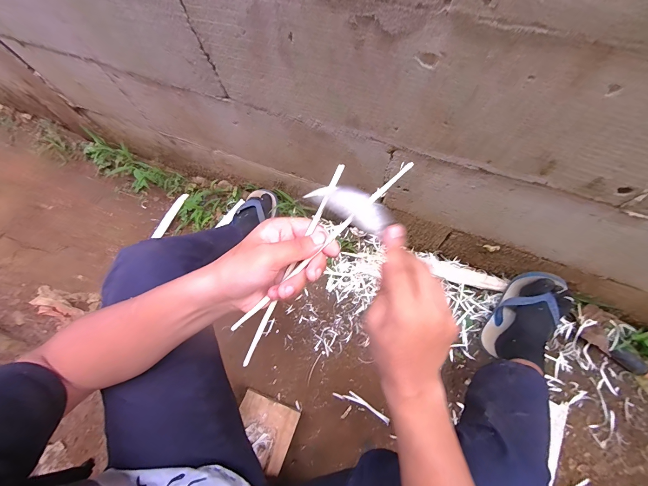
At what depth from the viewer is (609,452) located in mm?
620

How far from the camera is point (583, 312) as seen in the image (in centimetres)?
68.8

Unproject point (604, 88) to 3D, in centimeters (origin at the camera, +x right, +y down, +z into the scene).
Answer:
(25.6, -14.1, 27.1)

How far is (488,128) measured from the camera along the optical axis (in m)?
0.357

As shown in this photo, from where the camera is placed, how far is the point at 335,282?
78.4 cm

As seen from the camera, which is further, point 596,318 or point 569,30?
point 596,318

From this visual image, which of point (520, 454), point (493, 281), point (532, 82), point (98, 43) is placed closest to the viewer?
point (532, 82)

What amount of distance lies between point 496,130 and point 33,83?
1133 mm

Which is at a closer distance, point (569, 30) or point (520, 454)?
point (569, 30)

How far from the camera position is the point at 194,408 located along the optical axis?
37.8 centimetres

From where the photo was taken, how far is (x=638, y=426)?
63.1cm

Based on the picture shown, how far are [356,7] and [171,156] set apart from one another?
79.7 centimetres

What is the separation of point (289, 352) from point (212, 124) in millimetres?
552

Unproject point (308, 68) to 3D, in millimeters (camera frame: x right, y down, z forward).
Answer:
(-20, -226, 384)

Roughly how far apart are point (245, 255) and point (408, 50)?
0.885 feet

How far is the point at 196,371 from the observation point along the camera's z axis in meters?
0.379

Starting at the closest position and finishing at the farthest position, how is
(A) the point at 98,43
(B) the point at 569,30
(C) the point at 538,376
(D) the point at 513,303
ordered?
(B) the point at 569,30
(C) the point at 538,376
(A) the point at 98,43
(D) the point at 513,303

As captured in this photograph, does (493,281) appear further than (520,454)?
Yes

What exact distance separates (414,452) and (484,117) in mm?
359

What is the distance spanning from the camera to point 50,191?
1046mm

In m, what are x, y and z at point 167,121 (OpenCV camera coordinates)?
(-0.379, -0.295, 0.717)

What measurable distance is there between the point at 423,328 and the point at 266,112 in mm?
433

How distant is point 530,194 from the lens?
1.434ft
